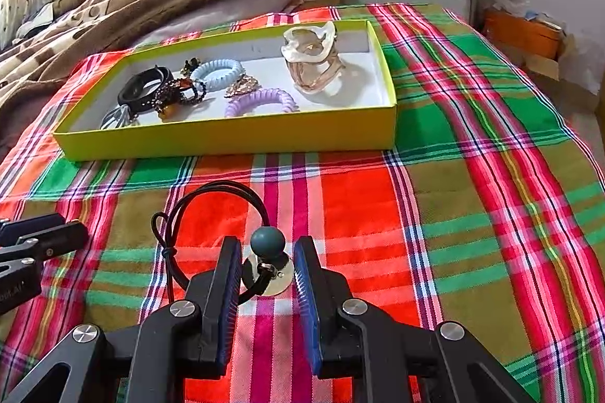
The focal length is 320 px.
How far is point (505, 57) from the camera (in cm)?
24.9
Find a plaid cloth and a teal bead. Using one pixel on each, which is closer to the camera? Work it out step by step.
Plaid cloth: at (491, 222), depth ≈ 14.2 cm
Teal bead: at (268, 240), depth ≈ 11.4 cm
Compare the depths: 11.4 < 14.2
Closer: teal bead
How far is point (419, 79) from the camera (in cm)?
24.4
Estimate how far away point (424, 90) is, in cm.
23.0
